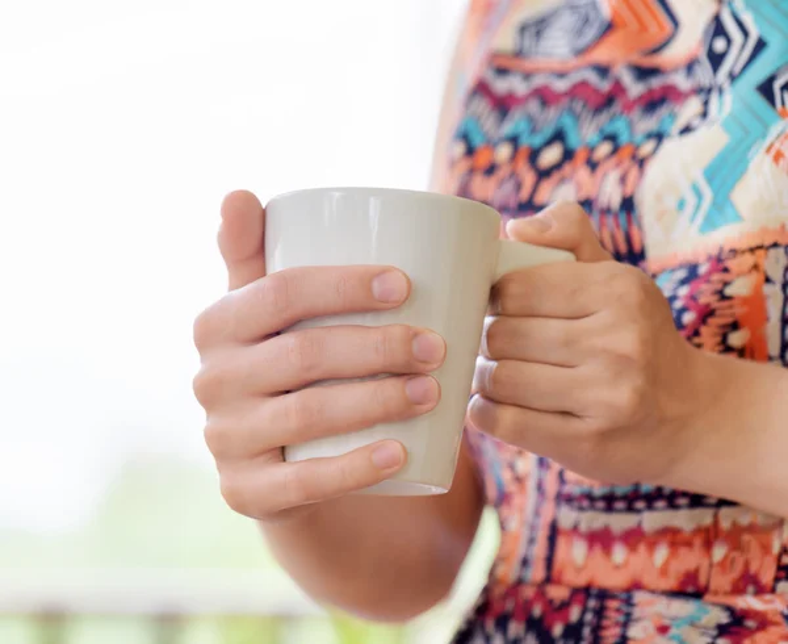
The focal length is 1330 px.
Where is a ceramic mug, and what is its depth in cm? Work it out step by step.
Position in the image: (436, 299)
Edge pixels: (378, 188), (447, 490)
Size in the image = sqrt((447 - 378)^2 + (490 - 188)^2) = 310 px
Physical size ≈ 11.0 cm
Depth = focal length * physical size / size in the image = 1330 * 11.0 / 310 = 47.2 cm
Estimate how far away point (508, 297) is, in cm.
50.5
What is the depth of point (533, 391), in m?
0.512
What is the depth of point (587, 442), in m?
0.522
